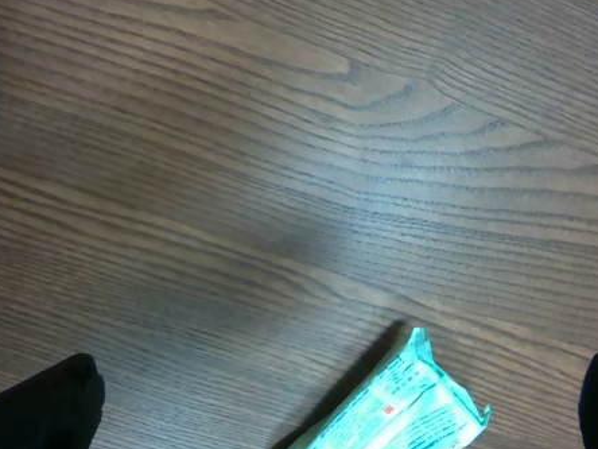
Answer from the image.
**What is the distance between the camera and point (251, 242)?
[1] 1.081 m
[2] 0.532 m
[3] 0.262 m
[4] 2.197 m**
[3] 0.262 m

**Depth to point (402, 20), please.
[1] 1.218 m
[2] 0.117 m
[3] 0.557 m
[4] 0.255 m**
[4] 0.255 m

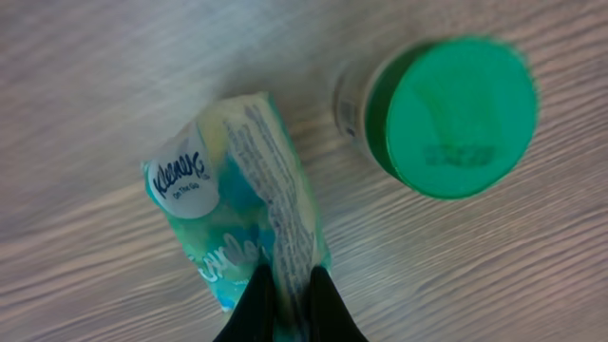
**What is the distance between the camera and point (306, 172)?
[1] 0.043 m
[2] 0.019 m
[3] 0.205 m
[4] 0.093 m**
[3] 0.205 m

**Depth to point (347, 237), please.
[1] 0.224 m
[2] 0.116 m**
[1] 0.224 m

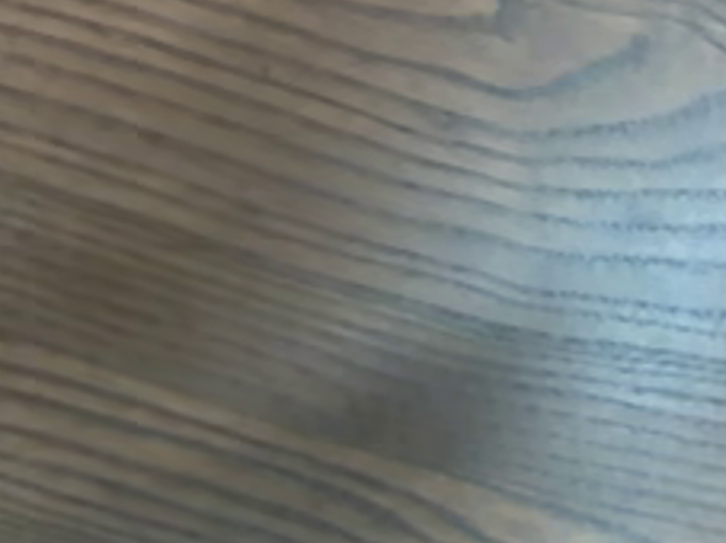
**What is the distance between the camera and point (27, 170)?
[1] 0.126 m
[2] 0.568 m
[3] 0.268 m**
[3] 0.268 m

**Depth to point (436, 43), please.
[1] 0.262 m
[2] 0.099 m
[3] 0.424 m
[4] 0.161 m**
[1] 0.262 m

